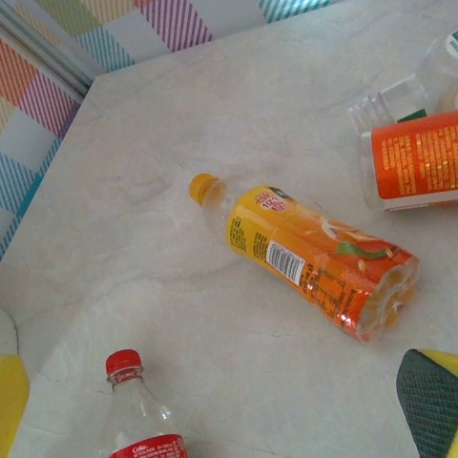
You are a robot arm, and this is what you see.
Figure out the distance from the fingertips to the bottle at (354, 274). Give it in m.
0.147 m
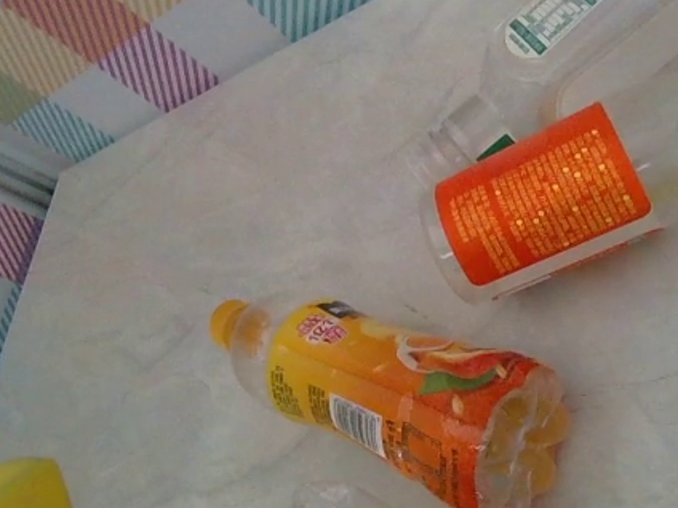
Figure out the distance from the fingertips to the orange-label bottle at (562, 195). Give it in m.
0.171 m
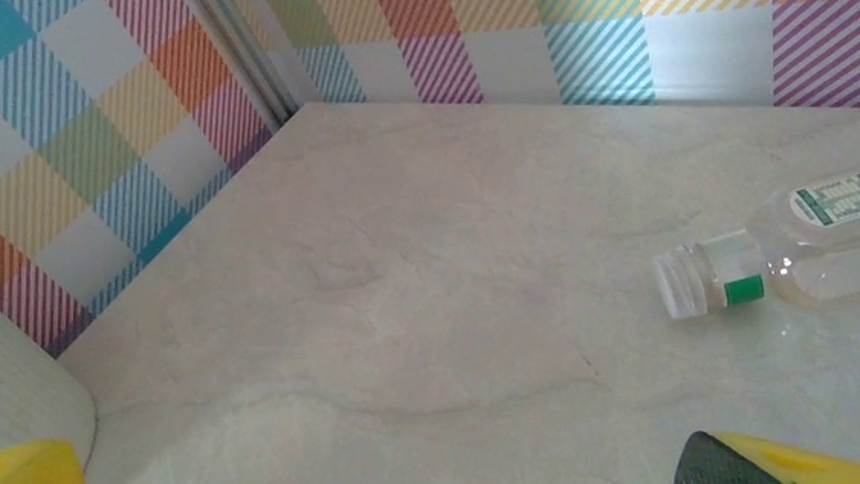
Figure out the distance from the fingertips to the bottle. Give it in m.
0.309 m
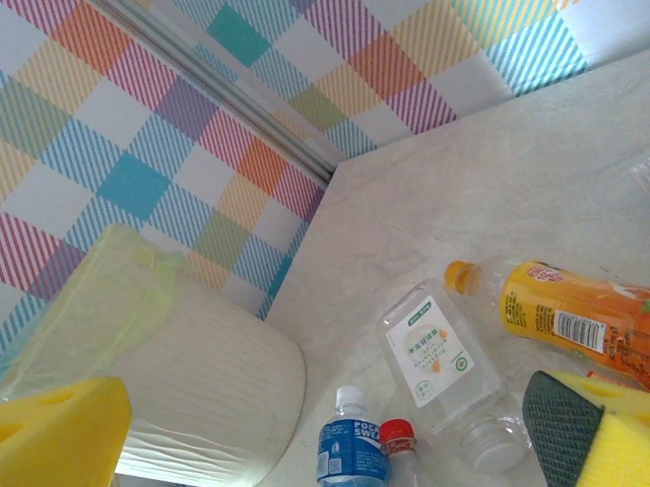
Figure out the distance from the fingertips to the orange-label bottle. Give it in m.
0.233 m
